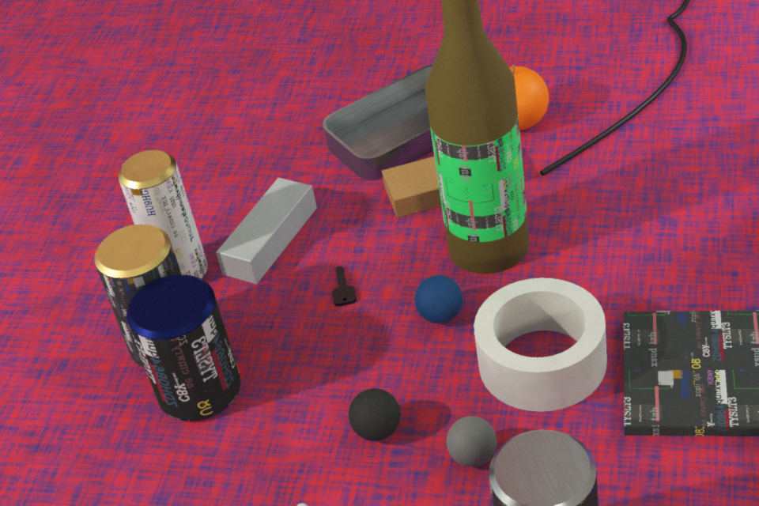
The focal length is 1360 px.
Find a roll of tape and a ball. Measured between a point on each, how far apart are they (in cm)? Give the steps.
Roll of tape: at (547, 374), depth ≈ 108.5 cm
Ball: at (374, 414), depth ≈ 108.9 cm
Offset across the image ≈ 14.2 cm
Depth offset = 108.9 - 108.5 = 0.4 cm
Total distance = √(offset across the image² + depth offset²) = √(14.2² + 0.4²) = 14.2 cm
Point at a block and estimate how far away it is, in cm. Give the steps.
Position in the image: (266, 230)
Edge pixels: (229, 276), (303, 183)
Apparent size = √((303 - 229)² + (276 - 183)²) = 119 px
Physical size ≈ 12.0 cm
Depth = focal length · physical size / apparent size = 1360 · 12.0 / 119 = 137.1 cm
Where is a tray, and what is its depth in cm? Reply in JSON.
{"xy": [383, 127], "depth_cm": 142.2}
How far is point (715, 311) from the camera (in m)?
1.156
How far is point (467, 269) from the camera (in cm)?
124.8
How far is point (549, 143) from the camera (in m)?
1.369
